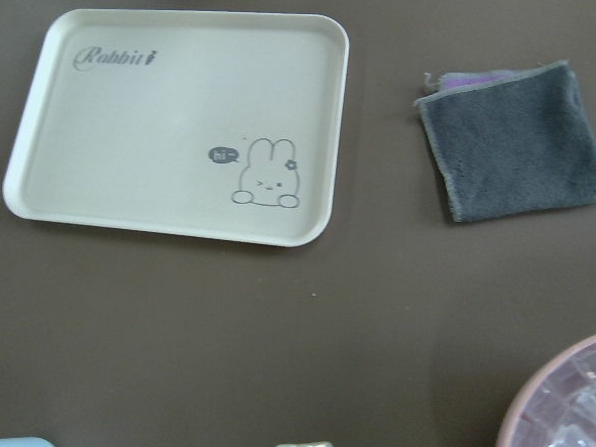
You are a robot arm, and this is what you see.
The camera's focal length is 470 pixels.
Prompt: How far from the camera would you say the point at (74, 281) is (cm)? Answer in JSON.
Response: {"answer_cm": 41.5}

Prompt: What's the z-distance of the point at (427, 106) from the camera (cm)? Answer in JSON.
Response: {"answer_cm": 39.5}

Prompt: Say how far the point at (273, 419) is from the point at (74, 281). (Unit: cm) Answer in JSON.
Response: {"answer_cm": 21.2}

